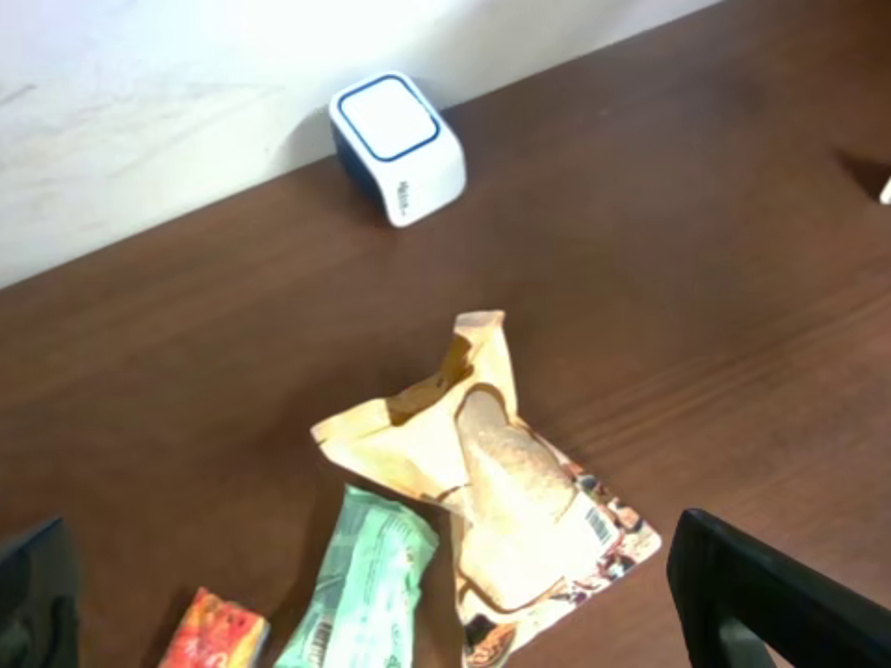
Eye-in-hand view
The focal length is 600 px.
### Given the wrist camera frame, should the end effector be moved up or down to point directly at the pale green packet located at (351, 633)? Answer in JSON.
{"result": "down"}

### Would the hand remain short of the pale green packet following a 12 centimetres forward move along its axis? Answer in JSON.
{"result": true}

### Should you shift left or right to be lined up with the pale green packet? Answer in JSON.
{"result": "left"}

